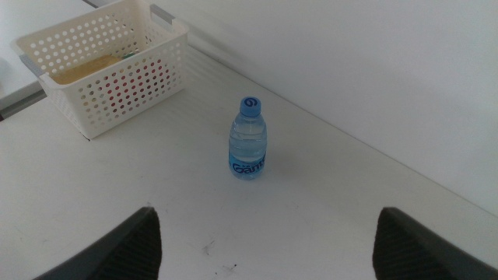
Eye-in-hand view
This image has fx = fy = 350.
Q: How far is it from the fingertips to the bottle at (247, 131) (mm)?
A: 426
